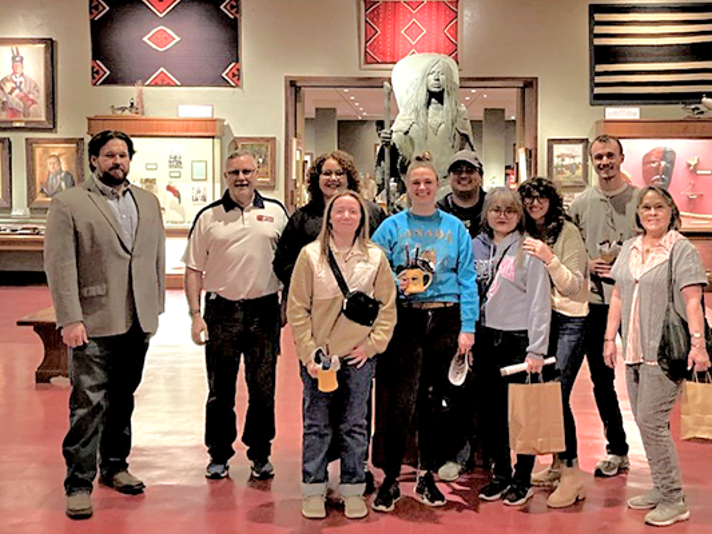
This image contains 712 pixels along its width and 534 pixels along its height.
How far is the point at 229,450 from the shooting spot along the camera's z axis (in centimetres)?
525

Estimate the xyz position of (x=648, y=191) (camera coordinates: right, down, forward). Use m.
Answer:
(1.26, -0.33, 4.51)

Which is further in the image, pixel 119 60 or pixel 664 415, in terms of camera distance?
pixel 119 60

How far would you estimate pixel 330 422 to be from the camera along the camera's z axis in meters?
4.58

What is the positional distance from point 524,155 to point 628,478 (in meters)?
10.0

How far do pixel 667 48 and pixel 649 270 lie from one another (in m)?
11.7

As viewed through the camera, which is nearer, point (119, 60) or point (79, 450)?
point (79, 450)

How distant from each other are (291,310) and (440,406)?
86cm

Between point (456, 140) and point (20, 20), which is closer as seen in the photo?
point (456, 140)

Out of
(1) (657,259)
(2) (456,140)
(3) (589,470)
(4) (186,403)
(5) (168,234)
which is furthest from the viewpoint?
(5) (168,234)

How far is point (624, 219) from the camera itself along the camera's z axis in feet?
16.9

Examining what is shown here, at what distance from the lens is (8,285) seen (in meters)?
15.4

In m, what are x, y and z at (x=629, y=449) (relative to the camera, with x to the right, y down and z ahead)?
(1.52, 1.01, 5.80)

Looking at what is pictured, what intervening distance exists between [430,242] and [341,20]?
1132 cm

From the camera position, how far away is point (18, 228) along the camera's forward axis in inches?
609

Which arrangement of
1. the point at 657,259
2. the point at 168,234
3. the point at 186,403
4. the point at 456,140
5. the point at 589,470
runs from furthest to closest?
1. the point at 168,234
2. the point at 456,140
3. the point at 186,403
4. the point at 589,470
5. the point at 657,259

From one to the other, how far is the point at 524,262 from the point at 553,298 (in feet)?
1.01

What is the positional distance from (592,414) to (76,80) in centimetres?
1119

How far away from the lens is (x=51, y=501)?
15.9 feet

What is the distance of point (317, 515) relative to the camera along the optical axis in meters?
4.54

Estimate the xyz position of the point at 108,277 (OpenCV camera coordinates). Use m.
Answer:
(-1.10, 0.04, 4.72)

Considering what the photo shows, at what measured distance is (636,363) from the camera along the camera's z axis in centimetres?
448

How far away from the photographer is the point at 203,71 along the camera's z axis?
50.8 feet
